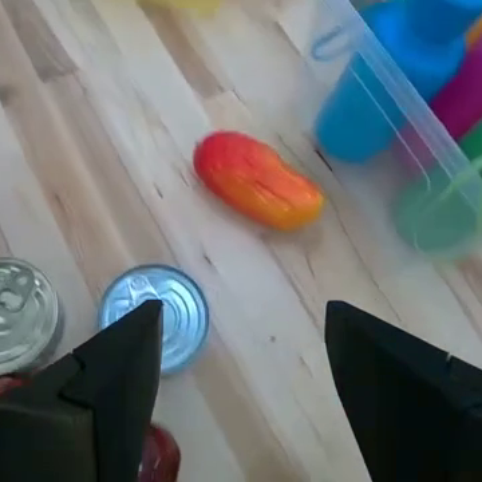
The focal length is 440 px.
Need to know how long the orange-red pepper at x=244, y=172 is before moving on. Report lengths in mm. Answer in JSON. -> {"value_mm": 111}
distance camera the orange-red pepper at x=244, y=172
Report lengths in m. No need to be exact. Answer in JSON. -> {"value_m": 0.36}
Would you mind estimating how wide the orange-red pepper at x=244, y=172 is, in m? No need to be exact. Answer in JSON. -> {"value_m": 0.06}
